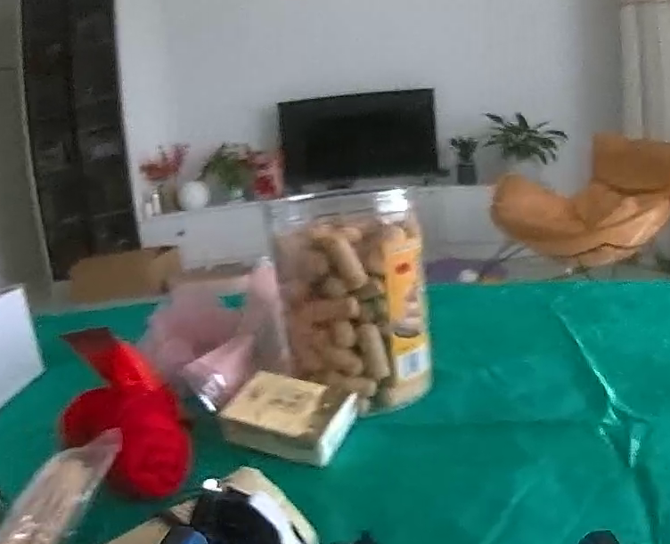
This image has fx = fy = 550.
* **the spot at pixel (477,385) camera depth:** 40.0 cm
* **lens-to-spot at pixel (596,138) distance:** 232.8 cm
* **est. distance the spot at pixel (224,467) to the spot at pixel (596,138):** 249.4 cm
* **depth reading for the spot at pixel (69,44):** 313.0 cm
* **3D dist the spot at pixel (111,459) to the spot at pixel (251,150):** 299.6 cm
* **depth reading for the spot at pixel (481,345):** 47.3 cm
